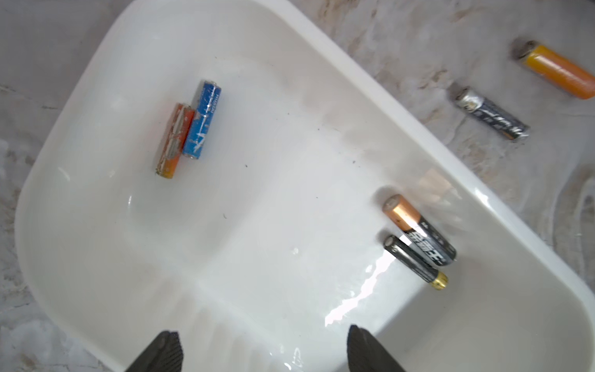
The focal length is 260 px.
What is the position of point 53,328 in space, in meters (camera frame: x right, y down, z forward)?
(-0.187, 0.102, 0.175)

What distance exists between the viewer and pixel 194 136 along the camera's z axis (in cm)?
15.0

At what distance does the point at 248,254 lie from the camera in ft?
0.563

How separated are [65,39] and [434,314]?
287mm

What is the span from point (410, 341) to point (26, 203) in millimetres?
232

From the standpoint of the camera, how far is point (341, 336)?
186 millimetres

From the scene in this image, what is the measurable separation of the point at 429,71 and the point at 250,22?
0.371ft

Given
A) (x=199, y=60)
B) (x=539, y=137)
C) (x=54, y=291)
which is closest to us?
(x=54, y=291)

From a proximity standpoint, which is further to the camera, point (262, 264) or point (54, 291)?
point (262, 264)

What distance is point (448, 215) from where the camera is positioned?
16.5 cm

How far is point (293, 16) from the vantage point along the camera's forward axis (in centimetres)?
9.3

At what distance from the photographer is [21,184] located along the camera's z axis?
15.7 cm

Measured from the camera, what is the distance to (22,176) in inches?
6.13

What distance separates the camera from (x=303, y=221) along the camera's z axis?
0.170 m

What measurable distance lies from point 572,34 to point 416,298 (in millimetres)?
163

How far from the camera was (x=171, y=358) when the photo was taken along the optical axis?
80 millimetres

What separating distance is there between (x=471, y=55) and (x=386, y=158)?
0.225ft

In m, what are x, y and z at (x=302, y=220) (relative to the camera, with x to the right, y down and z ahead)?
(0.002, 0.021, 0.170)

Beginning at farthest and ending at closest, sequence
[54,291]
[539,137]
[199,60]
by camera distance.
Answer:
1. [539,137]
2. [199,60]
3. [54,291]

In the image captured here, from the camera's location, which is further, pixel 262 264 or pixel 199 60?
pixel 262 264

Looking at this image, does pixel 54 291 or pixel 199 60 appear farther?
pixel 199 60

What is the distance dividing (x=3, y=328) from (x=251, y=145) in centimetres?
23.7

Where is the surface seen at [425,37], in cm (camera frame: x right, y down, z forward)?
(6.9, -7.7, 16.0)
